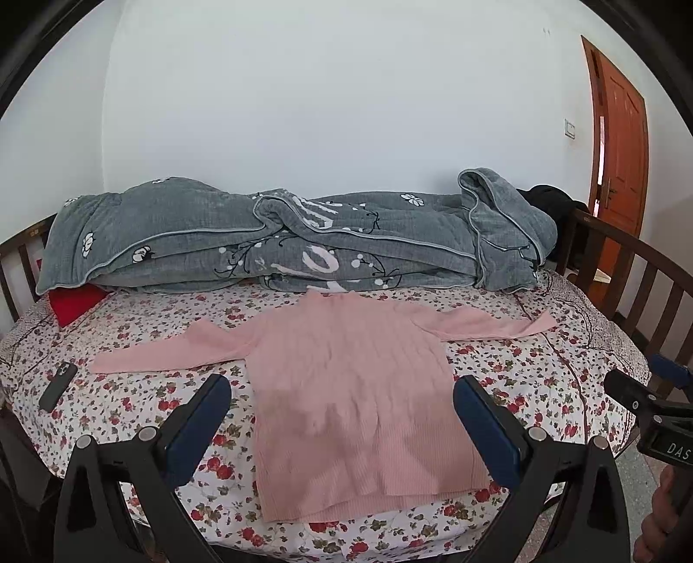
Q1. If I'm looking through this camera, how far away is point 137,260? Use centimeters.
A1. Somewhere near 57.0 centimeters.

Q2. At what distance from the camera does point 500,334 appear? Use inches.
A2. Roughly 20.8 inches.

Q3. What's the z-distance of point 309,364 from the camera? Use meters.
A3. Roughly 0.462 meters from the viewpoint.

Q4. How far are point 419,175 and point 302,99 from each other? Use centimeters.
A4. About 52.9 centimeters, straight-line.

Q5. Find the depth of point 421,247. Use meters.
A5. That's 0.682 meters.

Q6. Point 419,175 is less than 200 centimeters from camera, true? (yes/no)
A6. yes

